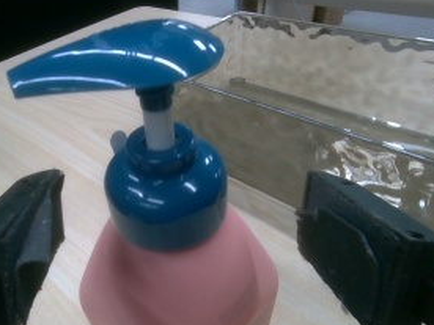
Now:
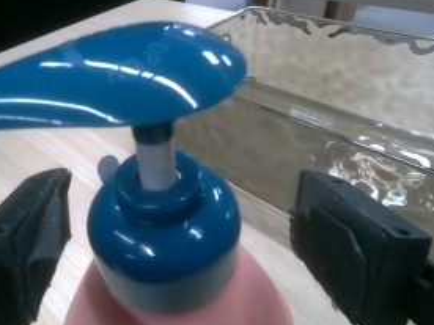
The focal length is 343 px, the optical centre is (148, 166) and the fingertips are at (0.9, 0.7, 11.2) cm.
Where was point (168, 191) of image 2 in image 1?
[169, 150]
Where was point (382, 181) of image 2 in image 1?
[358, 162]
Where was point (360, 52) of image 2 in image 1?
[339, 51]
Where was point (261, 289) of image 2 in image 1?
[249, 242]
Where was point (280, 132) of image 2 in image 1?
[268, 125]
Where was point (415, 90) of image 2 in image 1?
[391, 85]
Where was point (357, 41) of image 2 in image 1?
[335, 41]
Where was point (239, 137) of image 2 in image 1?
[230, 131]
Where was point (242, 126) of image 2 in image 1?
[233, 121]
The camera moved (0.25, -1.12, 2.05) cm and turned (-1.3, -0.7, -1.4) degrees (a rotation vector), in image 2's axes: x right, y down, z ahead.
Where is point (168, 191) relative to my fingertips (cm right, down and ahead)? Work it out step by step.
In image 1: (169, 150)
Lens distortion: small
With the camera's turn undone = (169, 150) rotated by (1.3, 0.7, 1.4) degrees = (174, 143)
Shift in y = 143 - 191 = -48 px
Pixels from centre = 143 - 166 = -23 px
Depth = (focal length * move down - pixels from centre * move ahead) / shift = (343 * (-1.12) - (-23) * 2.05) / (-48) = (-384.16 - (-47.15)) / (-48) = -337.01 / (-48) = 7.0 cm
Right of the camera = (x - centre x) * depth / focal length = (168 - 148) * 7.0 / 343 = 0.4 cm
Down from the camera = (y - centre y) * depth / focal length = (191 - 166) * 7.0 / 343 = 0.5 cm
Offset = (right, down, depth) - fingertips = (0.4, 0.5, 7.0) - (0.9, 0.7, 11.2) = (-0.5, -0.2, -4.2) cm
Between the fingers? maybe
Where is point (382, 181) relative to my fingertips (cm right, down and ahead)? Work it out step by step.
In image 1: (358, 162)
Lens distortion: small
With the camera's turn undone = (358, 162) rotated by (1.3, 0.7, 1.4) degrees = (364, 159)
Shift in y = 159 - 181 = -22 px
Pixels from centre = 159 - 166 = -7 px
Depth = (focal length * move down - pixels from centre * move ahead) / shift = (343 * (-1.12) - (-7) * 2.05) / (-22) = (-384.16 - (-14.35)) / (-22) = -369.81 / (-22) = 16.8 cm
Right of the camera ≈ 11.6 cm
Down from the camera ≈ 0.8 cm
Offset = (right, down, depth) - fingertips = (11.6, 0.8, 16.8) - (0.9, 0.7, 11.2) = (10.7, 0.1, 5.6) cm
Between the fingers? no
